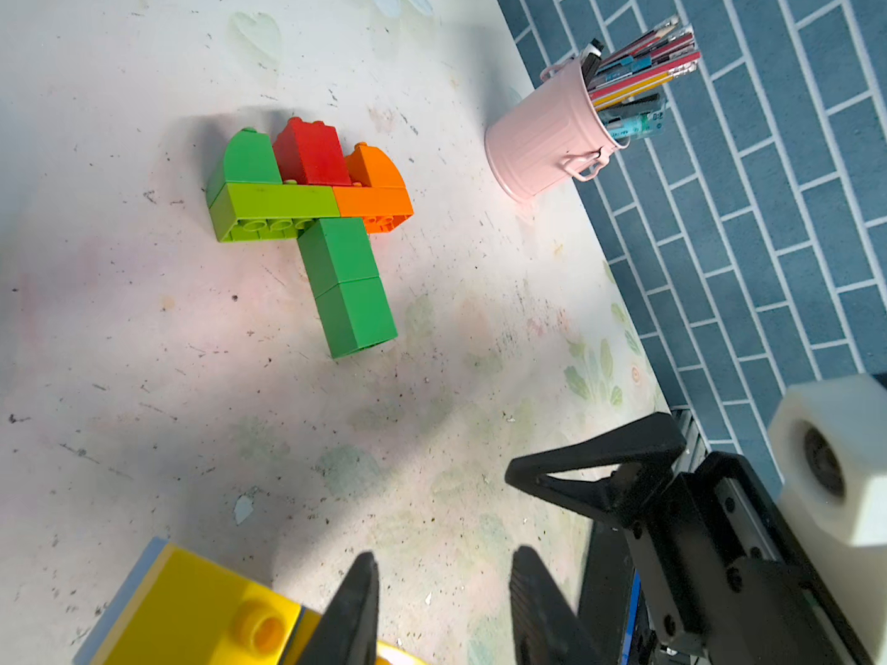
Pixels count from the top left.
Camera view: the long green brick near (336,244) left or right of the gripper?

left

Seen from my wrist camera, is the long green brick near (336,244) above or below my line, and how far? In millimeters, please. Positive means up.

7

How deep is the long green brick near (336,244) relative to the fingertips, in the gripper's pointing direction? In millimeters, please.

186

